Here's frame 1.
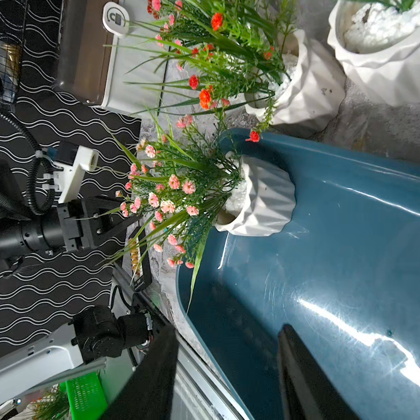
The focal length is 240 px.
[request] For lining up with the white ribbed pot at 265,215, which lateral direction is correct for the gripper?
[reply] Right
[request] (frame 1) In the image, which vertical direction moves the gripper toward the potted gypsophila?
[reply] Up
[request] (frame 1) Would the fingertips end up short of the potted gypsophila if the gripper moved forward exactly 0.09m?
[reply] Yes
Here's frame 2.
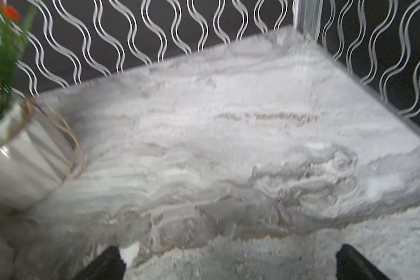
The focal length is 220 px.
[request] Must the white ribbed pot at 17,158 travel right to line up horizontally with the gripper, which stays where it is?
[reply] Yes
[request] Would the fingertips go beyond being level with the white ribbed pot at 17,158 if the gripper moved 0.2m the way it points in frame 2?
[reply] Yes
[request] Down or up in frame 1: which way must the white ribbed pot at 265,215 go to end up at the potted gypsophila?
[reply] Up
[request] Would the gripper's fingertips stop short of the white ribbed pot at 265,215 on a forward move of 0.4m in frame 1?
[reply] No
